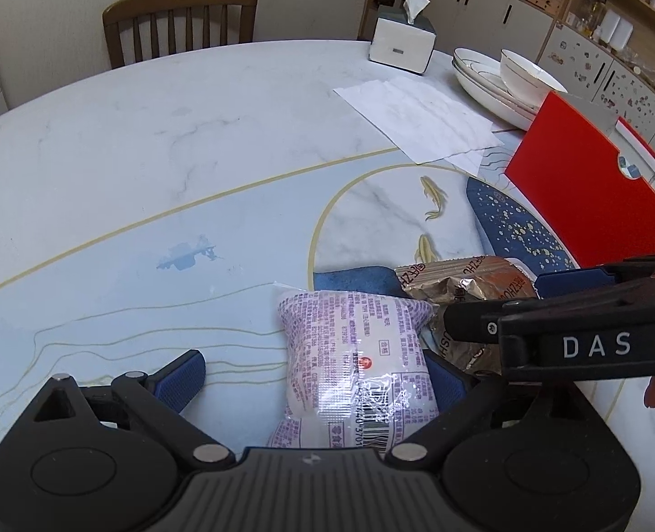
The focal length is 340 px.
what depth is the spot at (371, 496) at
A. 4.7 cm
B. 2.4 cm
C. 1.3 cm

A

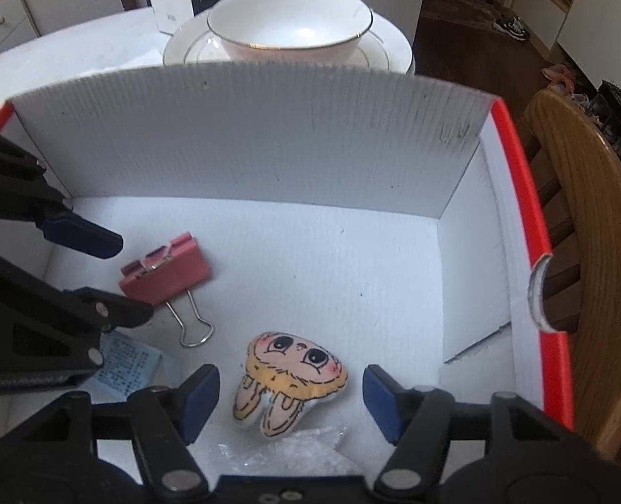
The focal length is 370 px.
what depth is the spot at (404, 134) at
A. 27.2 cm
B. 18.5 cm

B

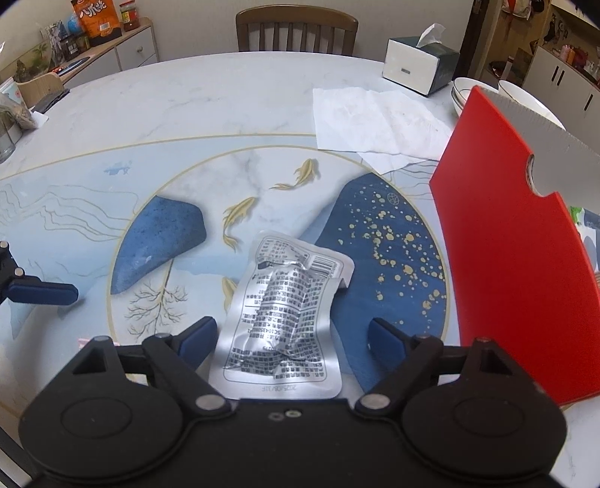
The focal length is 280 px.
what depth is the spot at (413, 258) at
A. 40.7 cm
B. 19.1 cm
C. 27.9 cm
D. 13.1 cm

B

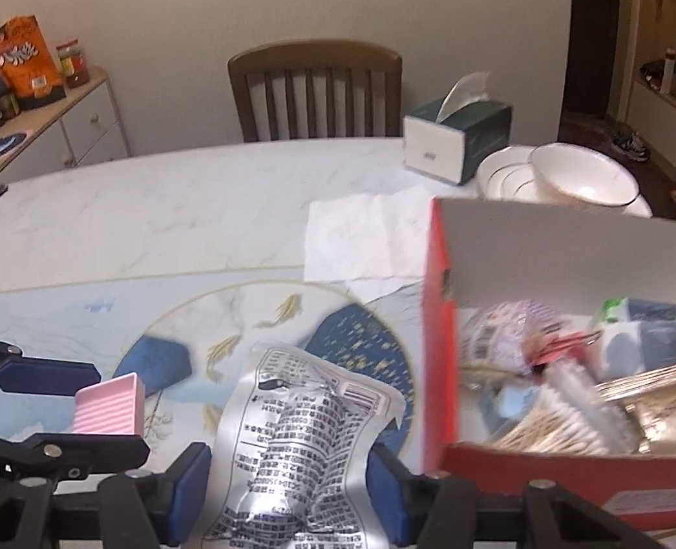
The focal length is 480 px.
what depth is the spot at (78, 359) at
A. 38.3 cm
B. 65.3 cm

A

